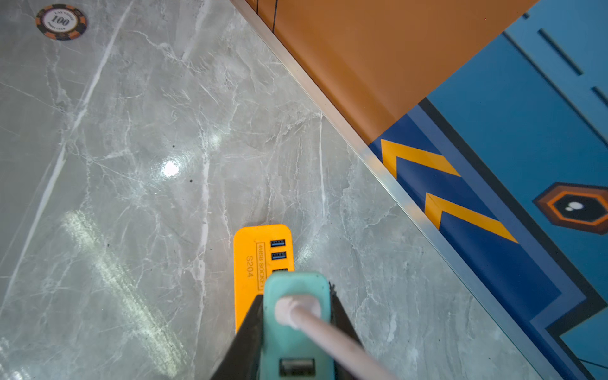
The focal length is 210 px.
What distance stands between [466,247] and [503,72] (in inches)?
7.71

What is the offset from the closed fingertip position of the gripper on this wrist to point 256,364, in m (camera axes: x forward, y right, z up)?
(-0.023, -0.015, -0.006)

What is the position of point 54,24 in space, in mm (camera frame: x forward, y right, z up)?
(211, -242, 149)

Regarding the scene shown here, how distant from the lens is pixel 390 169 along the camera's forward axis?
0.931ft

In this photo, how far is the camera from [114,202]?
18.6 centimetres

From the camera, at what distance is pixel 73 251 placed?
171 millimetres

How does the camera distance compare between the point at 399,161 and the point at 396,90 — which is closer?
the point at 396,90

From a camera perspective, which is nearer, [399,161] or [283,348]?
[283,348]

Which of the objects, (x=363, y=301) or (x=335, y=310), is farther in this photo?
(x=363, y=301)

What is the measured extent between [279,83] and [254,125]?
0.063m

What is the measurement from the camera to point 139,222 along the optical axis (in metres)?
0.187

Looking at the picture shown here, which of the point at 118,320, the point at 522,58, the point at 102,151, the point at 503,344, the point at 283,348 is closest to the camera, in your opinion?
the point at 283,348

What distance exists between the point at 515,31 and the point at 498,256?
216 millimetres

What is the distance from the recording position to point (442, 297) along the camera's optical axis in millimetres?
236

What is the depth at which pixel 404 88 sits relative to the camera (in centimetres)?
21.0

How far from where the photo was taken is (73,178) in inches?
7.24

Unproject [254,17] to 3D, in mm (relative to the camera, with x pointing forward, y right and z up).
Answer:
(286, -58, 210)

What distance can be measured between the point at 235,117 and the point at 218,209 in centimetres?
9.5

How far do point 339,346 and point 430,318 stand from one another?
0.224m

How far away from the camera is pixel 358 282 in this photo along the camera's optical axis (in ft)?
0.717

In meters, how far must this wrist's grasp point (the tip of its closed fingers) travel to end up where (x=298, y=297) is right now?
0.021

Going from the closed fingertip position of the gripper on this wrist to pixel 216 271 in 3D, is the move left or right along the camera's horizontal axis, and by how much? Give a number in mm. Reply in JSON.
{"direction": "left", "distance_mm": 73}

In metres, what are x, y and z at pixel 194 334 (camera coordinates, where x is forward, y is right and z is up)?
(0.176, -0.085, -0.115)

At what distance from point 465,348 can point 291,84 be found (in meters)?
0.338

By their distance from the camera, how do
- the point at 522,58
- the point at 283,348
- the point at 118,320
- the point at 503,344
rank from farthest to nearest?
the point at 503,344 → the point at 118,320 → the point at 522,58 → the point at 283,348

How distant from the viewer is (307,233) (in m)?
0.219

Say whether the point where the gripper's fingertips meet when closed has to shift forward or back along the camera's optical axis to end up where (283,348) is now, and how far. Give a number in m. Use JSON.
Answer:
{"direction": "back", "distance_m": 0.019}
